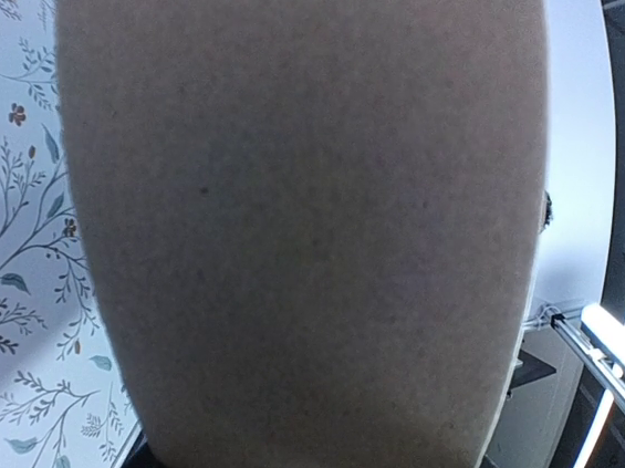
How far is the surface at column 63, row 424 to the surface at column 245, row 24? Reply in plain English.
Estimated: 28 centimeters.

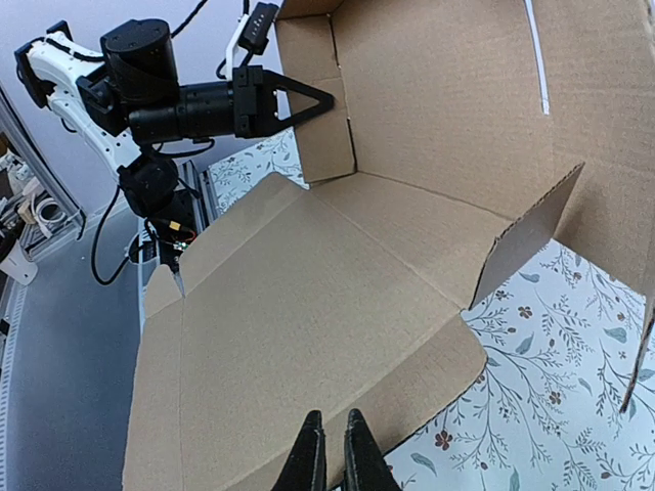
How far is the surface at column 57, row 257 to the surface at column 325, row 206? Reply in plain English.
Estimated: 67 centimeters.

